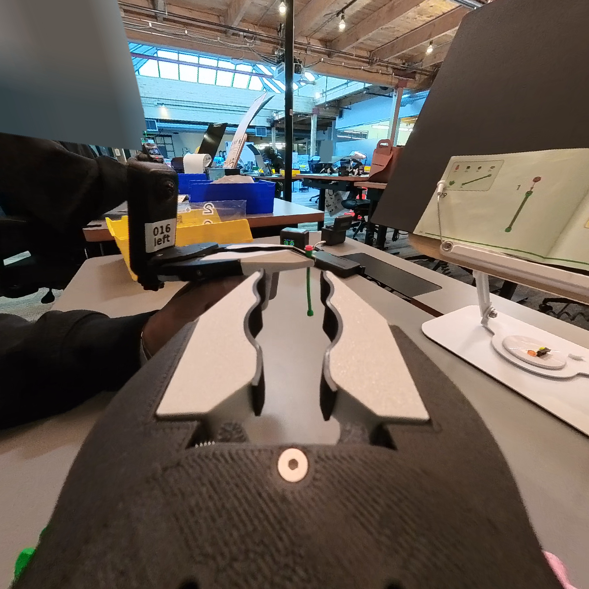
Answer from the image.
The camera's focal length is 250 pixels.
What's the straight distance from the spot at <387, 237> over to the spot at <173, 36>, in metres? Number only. 5.509
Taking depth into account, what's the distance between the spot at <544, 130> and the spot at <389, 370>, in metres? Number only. 0.331
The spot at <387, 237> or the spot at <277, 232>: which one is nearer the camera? spot at <277, 232>
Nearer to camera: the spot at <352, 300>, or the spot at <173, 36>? spot at <352, 300>
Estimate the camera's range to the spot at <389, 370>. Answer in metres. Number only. 0.075
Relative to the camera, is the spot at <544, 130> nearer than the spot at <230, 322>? No.
